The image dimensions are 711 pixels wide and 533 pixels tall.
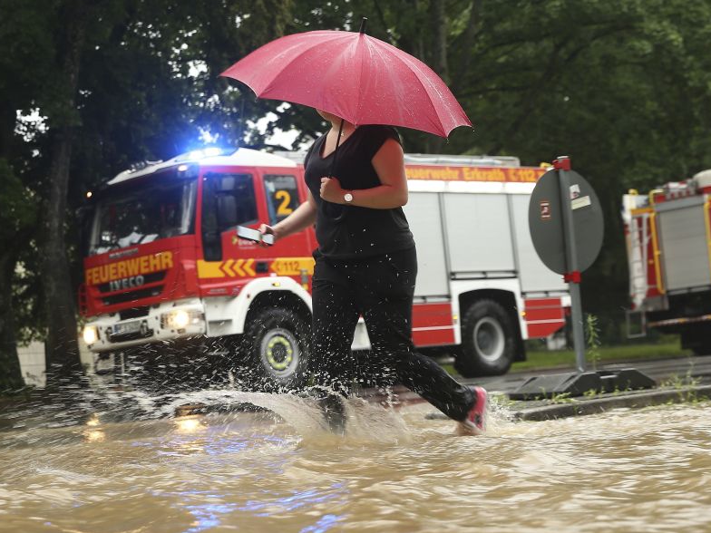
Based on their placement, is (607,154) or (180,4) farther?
(607,154)

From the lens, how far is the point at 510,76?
26151 millimetres

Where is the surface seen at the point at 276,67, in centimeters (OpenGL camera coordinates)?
(-39, 98, -582)

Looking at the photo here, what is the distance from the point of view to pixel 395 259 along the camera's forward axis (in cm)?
565

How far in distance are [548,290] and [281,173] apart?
5.05m

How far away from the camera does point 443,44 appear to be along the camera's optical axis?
2274cm

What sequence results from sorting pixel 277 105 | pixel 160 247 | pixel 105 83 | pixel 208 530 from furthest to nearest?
1. pixel 277 105
2. pixel 105 83
3. pixel 160 247
4. pixel 208 530

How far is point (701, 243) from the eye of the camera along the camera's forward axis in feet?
66.6

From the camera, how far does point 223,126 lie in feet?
67.2

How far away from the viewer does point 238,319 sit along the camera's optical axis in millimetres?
12970

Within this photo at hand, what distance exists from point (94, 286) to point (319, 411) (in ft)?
29.3

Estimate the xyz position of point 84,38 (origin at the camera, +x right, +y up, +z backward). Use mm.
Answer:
(-4116, 3468, -17936)

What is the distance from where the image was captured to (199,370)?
13.6 m

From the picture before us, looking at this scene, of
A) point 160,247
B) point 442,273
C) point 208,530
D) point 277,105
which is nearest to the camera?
point 208,530

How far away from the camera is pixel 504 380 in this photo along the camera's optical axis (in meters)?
14.7

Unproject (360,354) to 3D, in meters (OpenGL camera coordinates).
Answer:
(0.06, -1.07, -14.35)

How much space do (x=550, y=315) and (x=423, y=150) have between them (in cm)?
699

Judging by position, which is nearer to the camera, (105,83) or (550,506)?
(550,506)

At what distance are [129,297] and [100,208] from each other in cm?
131

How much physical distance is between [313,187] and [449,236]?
34.9 ft

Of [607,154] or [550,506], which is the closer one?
[550,506]

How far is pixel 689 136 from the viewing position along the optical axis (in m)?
24.3

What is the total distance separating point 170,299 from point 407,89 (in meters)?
7.87
